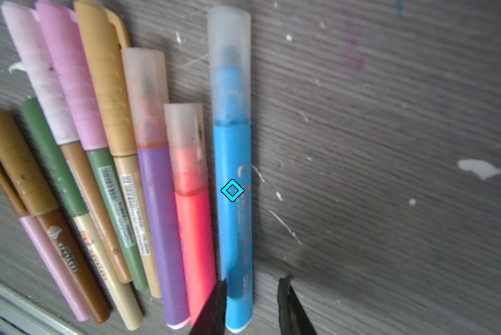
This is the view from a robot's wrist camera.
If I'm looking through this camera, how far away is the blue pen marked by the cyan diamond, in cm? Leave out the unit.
8.6
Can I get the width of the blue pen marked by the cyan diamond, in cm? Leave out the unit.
1.5
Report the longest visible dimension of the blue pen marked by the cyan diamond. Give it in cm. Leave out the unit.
13.1
